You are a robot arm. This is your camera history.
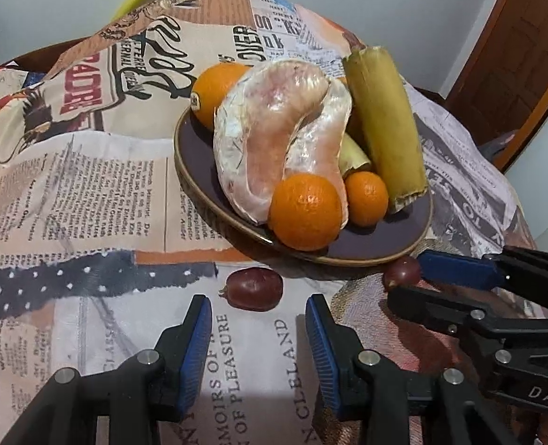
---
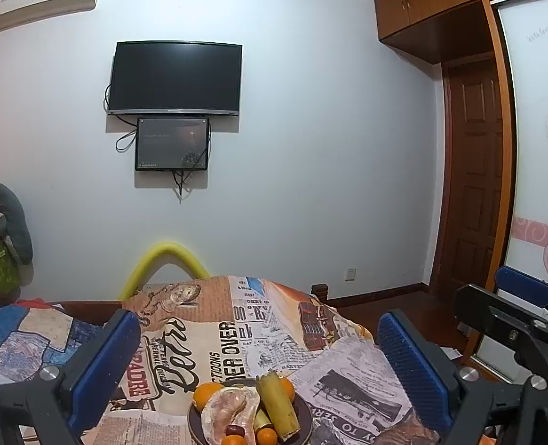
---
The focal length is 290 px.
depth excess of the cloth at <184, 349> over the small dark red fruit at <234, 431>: 26.3 centimeters
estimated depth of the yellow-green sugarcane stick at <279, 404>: 35.5 centimeters
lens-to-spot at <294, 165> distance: 175.7 centimeters
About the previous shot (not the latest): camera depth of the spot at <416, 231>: 17.5 centimeters
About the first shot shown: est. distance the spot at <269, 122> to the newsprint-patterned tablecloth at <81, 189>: 11.6 centimeters
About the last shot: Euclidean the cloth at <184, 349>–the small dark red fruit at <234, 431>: 30.1 centimeters
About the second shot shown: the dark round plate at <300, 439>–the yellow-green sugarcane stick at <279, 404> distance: 7.0 centimeters
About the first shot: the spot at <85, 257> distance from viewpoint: 11.8 centimeters
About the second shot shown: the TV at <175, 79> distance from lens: 136.3 centimeters
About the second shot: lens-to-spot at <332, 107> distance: 177.7 centimeters
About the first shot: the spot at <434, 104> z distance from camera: 37.8 centimeters
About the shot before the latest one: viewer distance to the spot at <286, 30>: 44.4 centimeters
